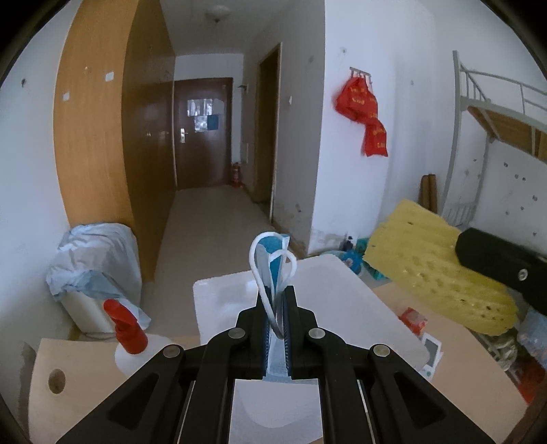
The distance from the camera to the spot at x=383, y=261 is 0.3 ft.
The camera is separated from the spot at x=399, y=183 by 5.5 ft.
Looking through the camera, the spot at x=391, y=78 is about 3.7 ft away.
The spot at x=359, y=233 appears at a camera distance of 5.8 ft.
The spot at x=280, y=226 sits 7.1 ft from the camera.
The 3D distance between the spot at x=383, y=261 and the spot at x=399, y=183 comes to 6.5 ft.
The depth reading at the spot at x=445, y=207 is 3.4 ft.
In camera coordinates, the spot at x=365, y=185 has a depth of 5.1 ft.
